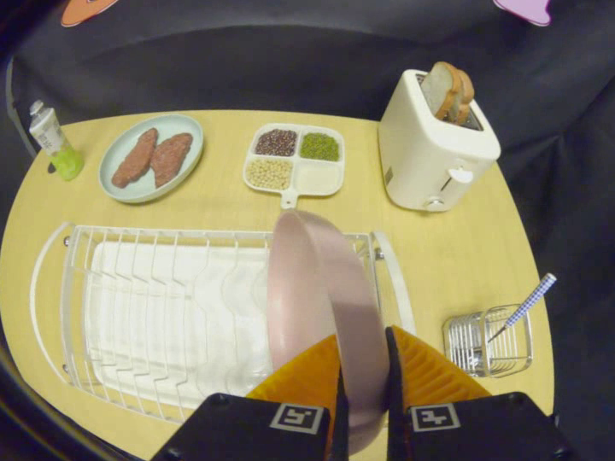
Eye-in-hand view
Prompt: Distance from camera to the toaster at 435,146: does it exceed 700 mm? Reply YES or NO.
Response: NO

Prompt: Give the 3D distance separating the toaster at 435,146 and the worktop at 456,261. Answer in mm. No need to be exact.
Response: Somewhere around 220 mm.

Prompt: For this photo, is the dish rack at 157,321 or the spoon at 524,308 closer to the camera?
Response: Looks like the spoon.

